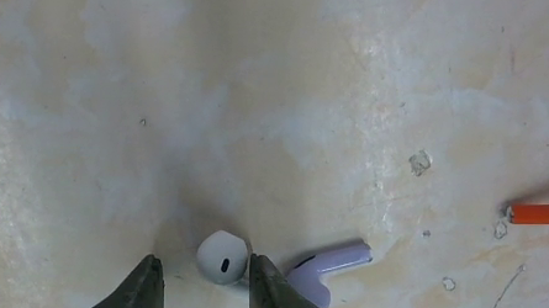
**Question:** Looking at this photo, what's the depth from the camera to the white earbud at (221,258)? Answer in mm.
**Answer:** 143 mm

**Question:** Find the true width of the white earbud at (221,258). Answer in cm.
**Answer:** 1.5 cm

